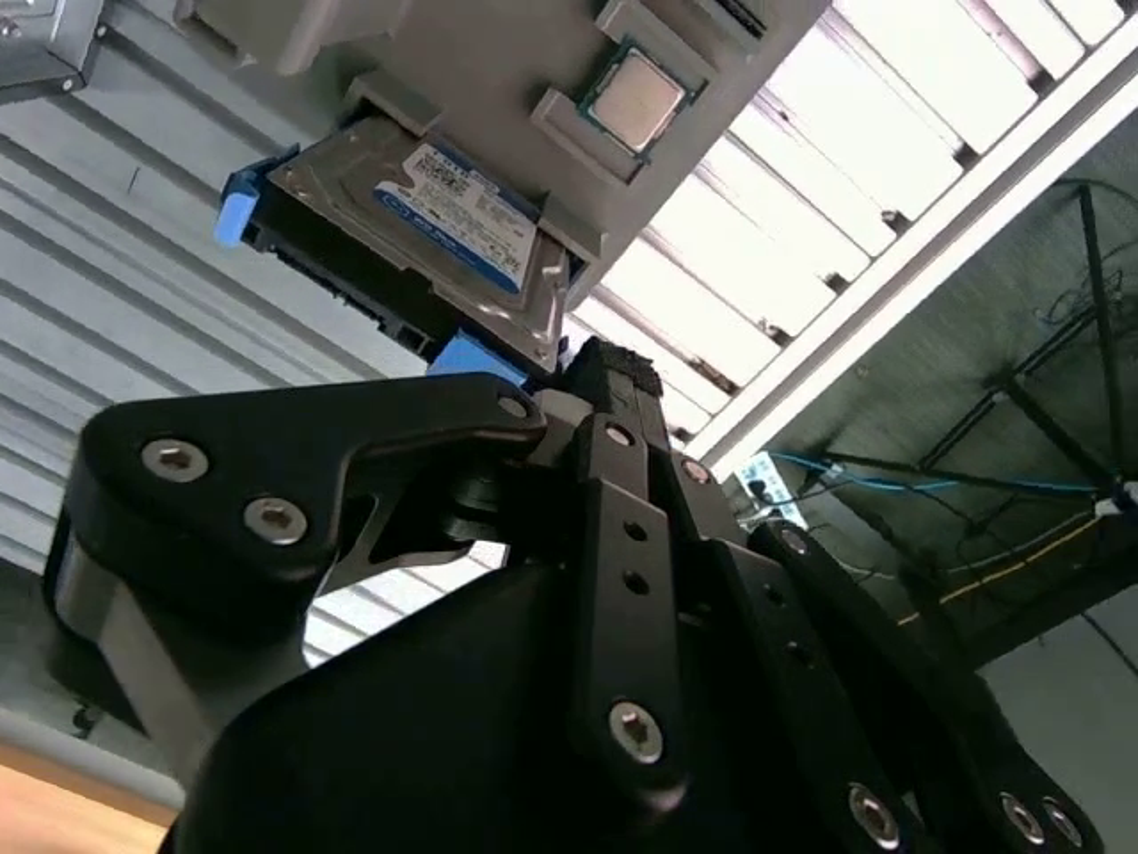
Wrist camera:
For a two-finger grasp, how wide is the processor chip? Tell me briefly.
Somewhere near 3.4 cm.
